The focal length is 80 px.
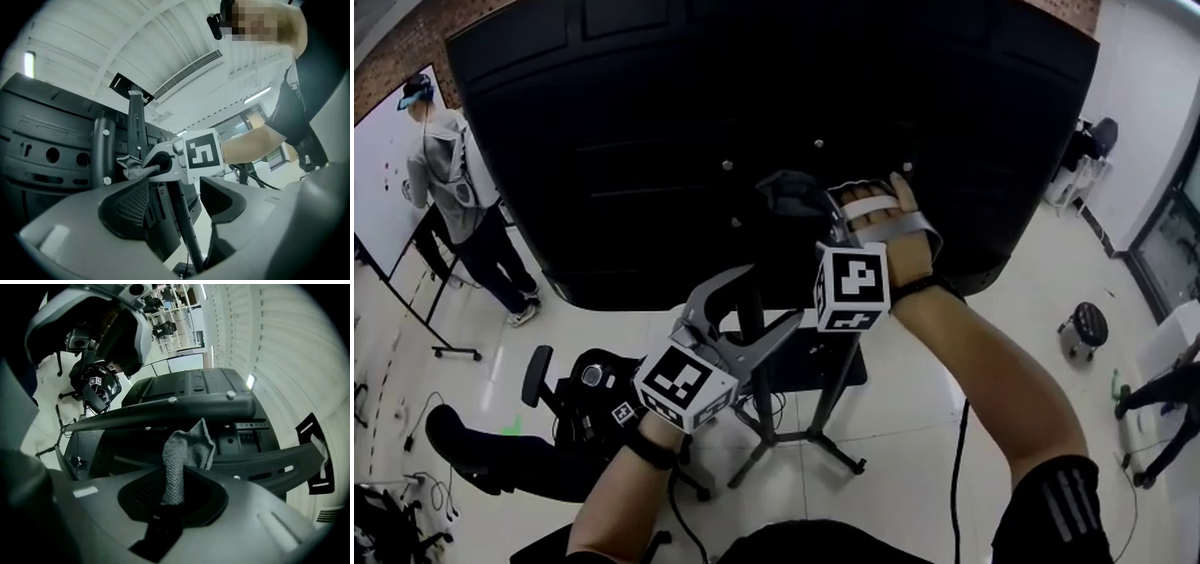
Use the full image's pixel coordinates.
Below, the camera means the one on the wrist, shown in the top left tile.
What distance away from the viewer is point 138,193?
6.7 cm

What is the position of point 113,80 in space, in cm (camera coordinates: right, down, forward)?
(-31.4, -29.6, 31.8)

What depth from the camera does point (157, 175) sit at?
0.604 ft

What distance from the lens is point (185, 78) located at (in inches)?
46.95

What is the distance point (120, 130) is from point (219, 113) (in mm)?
3676

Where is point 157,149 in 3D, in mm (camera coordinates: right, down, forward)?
(-43, 29, 204)

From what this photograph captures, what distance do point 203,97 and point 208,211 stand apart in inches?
79.15

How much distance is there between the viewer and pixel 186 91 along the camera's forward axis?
1.446m

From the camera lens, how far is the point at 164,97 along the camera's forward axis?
1465 mm

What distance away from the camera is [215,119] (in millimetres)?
3343

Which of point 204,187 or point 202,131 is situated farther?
point 202,131

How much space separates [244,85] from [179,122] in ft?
8.536

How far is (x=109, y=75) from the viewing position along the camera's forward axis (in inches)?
37.82

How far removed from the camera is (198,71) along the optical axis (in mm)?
1101

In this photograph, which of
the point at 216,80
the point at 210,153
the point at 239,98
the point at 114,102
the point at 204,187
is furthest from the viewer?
the point at 239,98

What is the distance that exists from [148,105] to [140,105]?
1764 millimetres

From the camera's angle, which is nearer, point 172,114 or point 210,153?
point 210,153
